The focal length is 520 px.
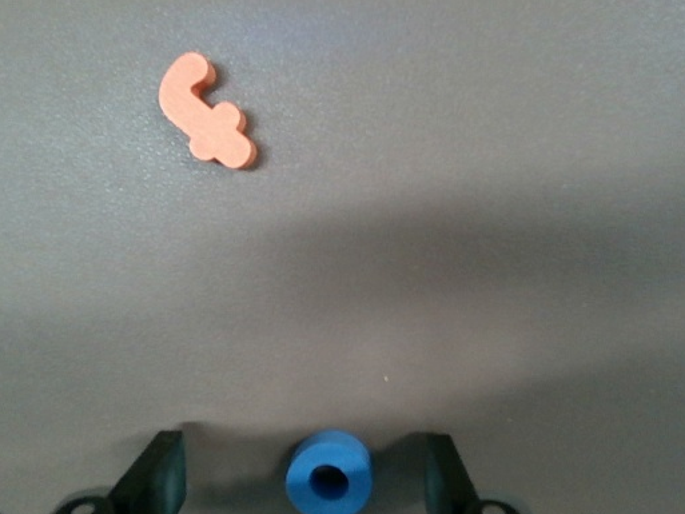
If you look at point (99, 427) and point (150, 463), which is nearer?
point (150, 463)

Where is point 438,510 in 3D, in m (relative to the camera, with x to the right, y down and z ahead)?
(0.024, 0.064, 0.129)

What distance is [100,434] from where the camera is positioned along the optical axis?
0.156 metres

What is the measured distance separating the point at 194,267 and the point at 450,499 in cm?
9.1

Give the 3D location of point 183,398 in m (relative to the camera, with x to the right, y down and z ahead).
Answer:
(-0.047, 0.042, 0.153)

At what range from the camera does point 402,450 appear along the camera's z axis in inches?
5.97

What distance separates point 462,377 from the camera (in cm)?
14.8

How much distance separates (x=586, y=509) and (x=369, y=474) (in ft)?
0.218

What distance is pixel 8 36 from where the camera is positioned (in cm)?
14.3

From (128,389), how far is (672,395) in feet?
0.520

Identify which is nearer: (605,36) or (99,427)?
(605,36)

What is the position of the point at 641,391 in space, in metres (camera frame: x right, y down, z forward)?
(0.085, 0.039, 0.146)

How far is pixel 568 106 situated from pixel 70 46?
0.447 feet

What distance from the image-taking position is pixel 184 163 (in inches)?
5.69

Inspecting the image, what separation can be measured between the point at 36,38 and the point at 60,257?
2.40 inches

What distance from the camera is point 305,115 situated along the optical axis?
141 mm

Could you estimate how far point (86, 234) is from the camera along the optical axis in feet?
0.487

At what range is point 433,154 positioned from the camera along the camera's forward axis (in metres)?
0.141

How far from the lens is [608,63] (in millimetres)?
136

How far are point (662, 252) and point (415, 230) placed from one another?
2.68 inches
